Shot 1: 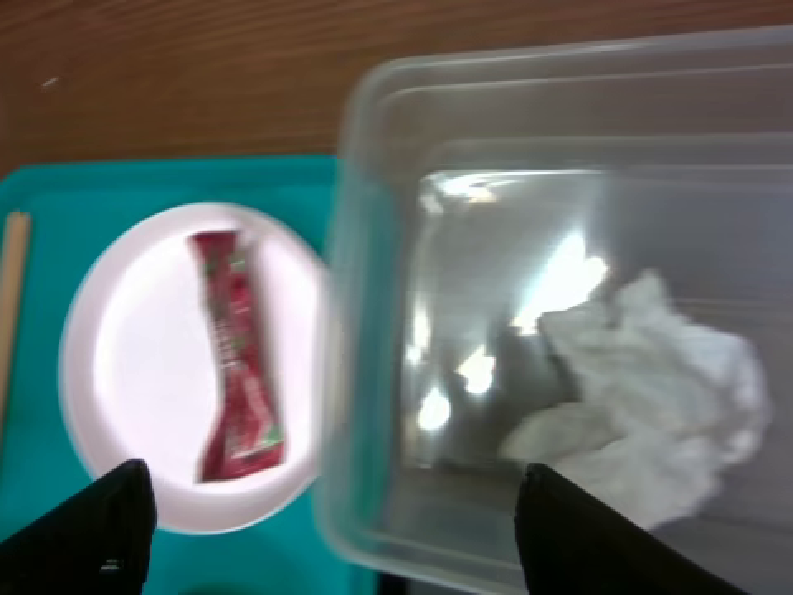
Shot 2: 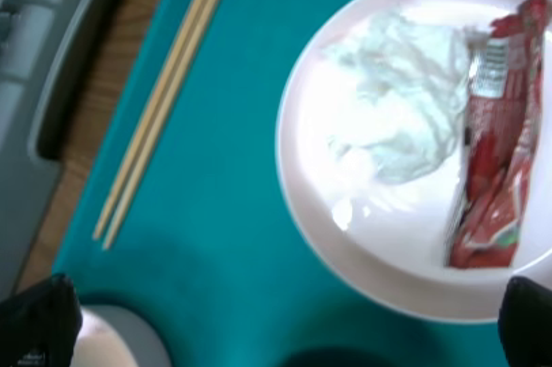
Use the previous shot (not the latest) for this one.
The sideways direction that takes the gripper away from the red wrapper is right.
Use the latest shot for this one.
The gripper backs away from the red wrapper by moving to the left.
